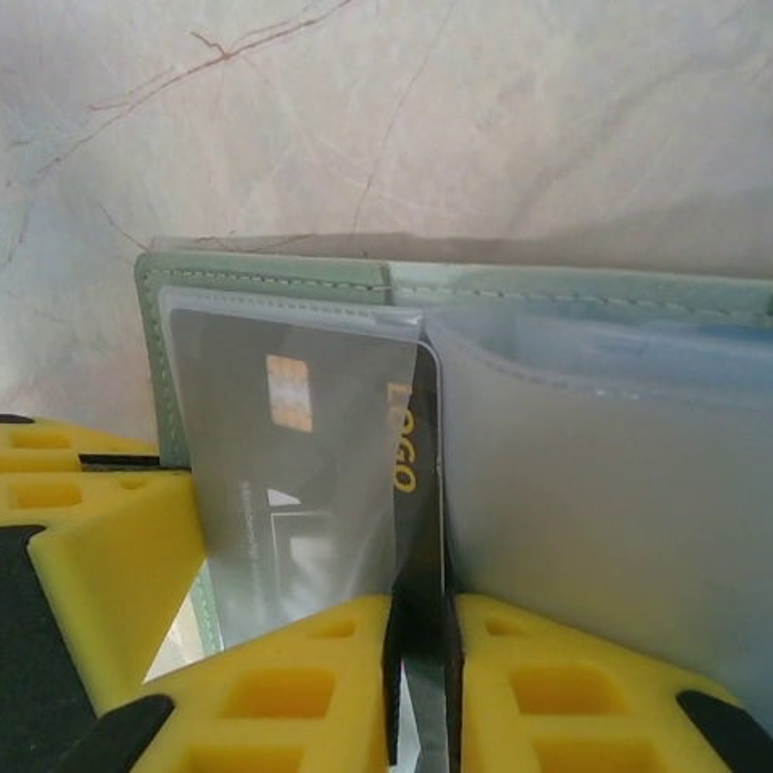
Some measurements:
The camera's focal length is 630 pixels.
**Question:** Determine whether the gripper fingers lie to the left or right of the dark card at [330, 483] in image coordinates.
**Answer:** right

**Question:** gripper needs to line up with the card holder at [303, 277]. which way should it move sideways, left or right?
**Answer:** left

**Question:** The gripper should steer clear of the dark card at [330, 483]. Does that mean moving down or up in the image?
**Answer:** down

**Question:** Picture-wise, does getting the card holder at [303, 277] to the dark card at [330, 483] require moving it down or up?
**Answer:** down

